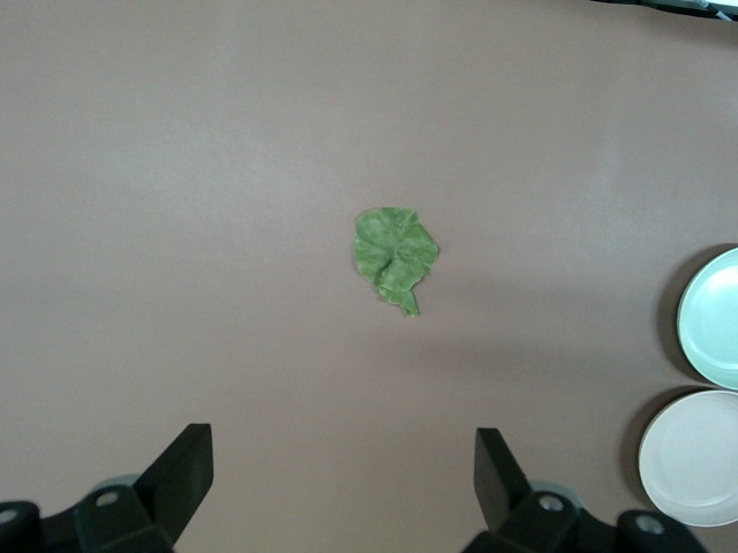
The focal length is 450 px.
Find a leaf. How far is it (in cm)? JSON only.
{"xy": [396, 252], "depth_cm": 59.4}
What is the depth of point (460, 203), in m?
0.594
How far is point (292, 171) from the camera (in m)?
0.588
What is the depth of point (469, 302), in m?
0.609
